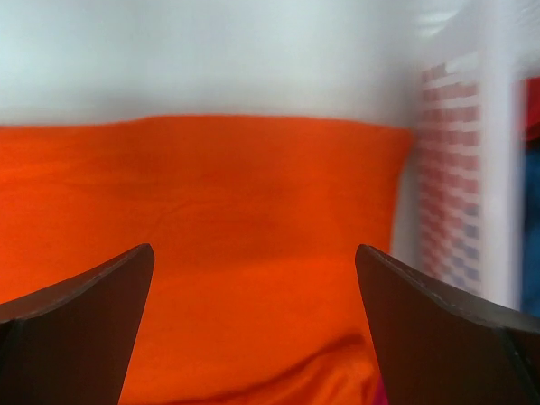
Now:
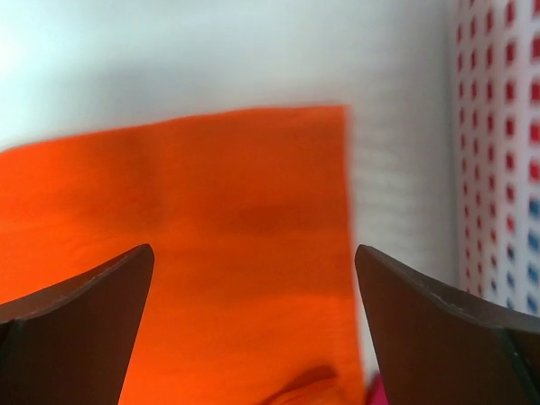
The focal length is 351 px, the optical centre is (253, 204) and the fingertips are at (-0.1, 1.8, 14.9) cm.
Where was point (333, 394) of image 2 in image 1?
[362, 358]
